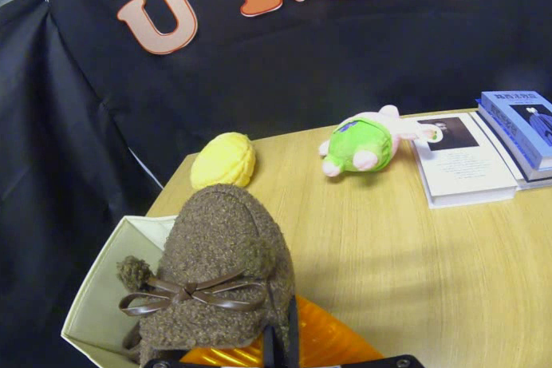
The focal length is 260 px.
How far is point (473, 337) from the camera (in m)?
0.215
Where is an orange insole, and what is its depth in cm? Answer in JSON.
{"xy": [326, 342], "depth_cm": 9.3}
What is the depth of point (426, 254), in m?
0.338
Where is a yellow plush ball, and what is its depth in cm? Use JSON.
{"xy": [223, 161], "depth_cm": 57.1}
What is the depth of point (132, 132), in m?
0.972
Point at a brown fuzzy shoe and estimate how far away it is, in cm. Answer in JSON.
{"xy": [219, 259], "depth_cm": 13.0}
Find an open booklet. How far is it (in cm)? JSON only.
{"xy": [467, 166], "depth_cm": 38.0}
